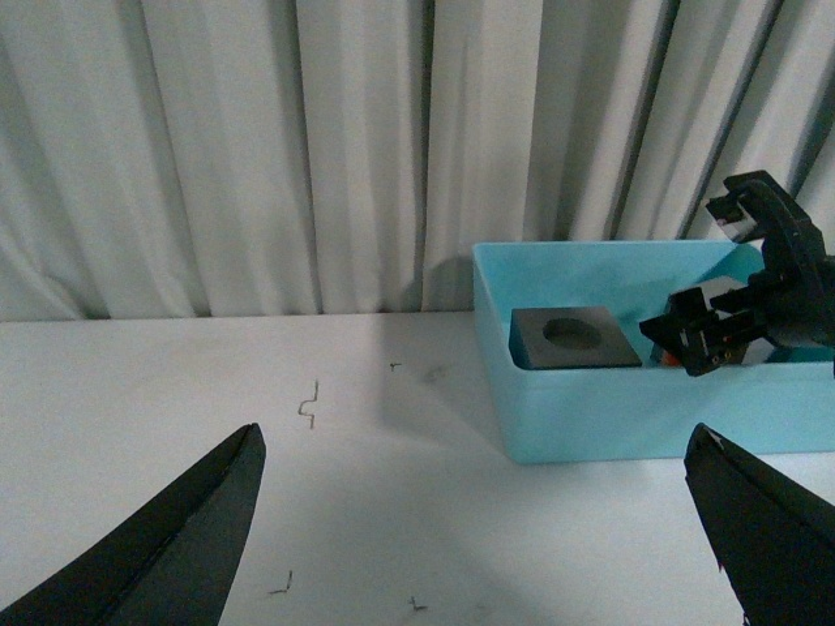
What is the projected distance from the fingertips to the blue box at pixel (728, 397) along the approach direction in inches?
around 9.1 in
Which way is the blue box from the fingertips, left or right, and how far in inches?
right 8.9 in
